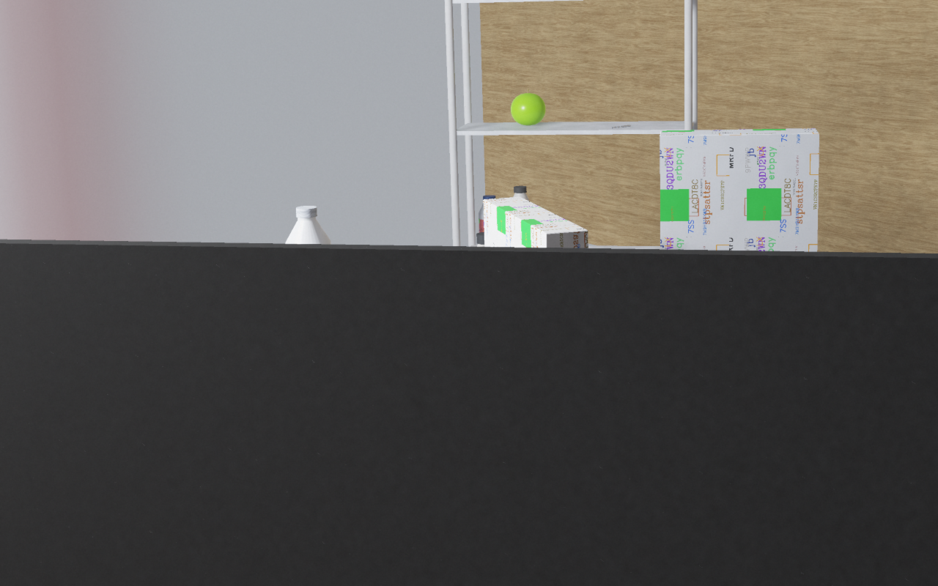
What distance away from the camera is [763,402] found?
133.3 centimetres

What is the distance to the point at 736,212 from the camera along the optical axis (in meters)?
1.996

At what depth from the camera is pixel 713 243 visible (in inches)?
79.07

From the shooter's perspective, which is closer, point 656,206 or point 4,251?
point 4,251

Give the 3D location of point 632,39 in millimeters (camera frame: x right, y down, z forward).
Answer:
(669, -1042, 6367)

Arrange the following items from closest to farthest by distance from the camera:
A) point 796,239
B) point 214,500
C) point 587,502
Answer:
point 587,502
point 214,500
point 796,239

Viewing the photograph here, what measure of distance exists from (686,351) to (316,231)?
39.28 inches

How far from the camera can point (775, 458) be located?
1.341m

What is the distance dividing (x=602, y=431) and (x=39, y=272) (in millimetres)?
553

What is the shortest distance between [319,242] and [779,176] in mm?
667

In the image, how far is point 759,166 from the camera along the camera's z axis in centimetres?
197.9

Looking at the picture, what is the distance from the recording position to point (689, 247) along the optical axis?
6.607ft

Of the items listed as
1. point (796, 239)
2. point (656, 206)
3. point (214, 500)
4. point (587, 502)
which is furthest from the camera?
point (656, 206)

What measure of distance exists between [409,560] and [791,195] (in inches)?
31.64

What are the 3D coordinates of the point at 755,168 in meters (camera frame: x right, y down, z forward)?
(0.365, -0.159, 1.980)

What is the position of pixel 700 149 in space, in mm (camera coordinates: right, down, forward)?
(297, -184, 1984)

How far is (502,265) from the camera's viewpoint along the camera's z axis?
4.467ft

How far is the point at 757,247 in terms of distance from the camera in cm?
200.2

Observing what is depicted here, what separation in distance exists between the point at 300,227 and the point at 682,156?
57.9 centimetres

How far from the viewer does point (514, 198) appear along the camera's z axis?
80.92 inches

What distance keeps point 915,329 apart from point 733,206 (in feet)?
2.364

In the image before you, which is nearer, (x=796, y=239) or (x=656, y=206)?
(x=796, y=239)
